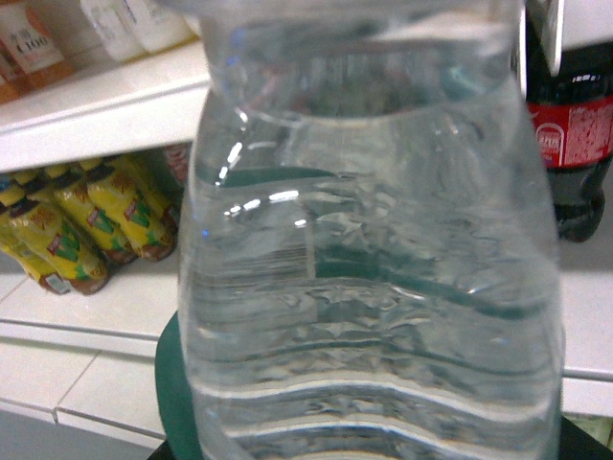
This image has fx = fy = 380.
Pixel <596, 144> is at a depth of 331 millimeters.
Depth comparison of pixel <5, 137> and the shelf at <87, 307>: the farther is the shelf at <87, 307>.
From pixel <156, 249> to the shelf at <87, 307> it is 144 millimeters.
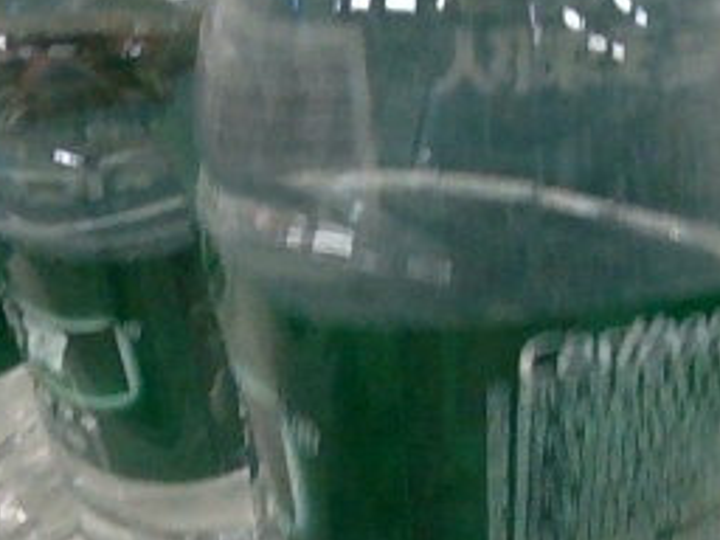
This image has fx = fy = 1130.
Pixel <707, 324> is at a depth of 89 millimeters.
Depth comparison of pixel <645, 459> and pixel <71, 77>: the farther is pixel <71, 77>.
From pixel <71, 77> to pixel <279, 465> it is 84 millimeters.
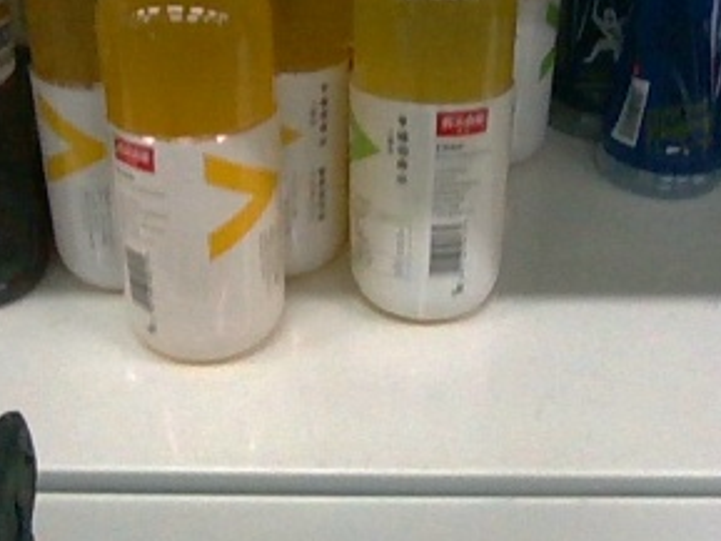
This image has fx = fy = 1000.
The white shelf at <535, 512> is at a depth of 349 millimeters.
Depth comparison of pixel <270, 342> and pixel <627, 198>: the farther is pixel <627, 198>.
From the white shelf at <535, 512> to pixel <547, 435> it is 31 millimeters.
